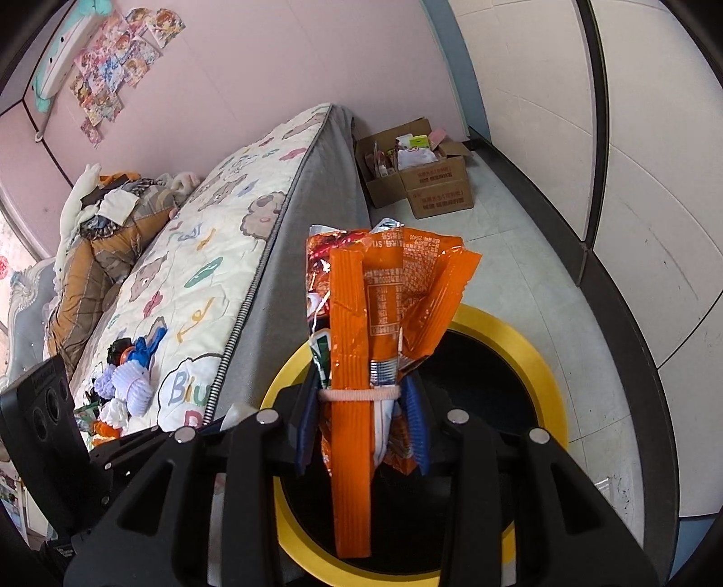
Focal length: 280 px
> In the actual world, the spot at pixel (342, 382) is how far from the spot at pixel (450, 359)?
Close to 20.9 centimetres.
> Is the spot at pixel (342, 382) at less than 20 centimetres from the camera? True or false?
True.
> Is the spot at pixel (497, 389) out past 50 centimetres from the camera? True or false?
False.
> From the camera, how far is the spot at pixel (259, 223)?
The depth is 48.8 centimetres.
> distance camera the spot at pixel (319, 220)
I'd estimate 58.1 centimetres.
